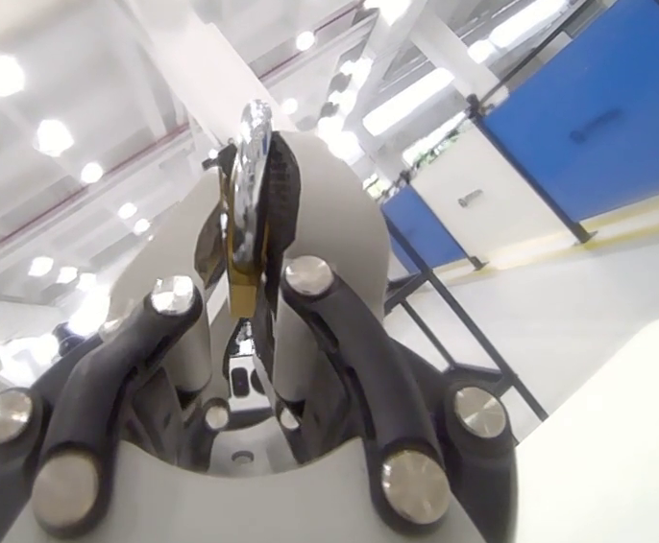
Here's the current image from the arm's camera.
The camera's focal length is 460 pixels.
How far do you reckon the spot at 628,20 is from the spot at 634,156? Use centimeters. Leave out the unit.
74.4
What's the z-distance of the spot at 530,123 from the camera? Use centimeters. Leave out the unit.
277.5
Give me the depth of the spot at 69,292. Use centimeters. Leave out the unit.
647.0
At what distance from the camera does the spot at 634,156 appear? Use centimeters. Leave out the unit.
246.1
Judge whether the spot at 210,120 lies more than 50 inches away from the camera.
Yes.
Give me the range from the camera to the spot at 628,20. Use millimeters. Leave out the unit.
1960
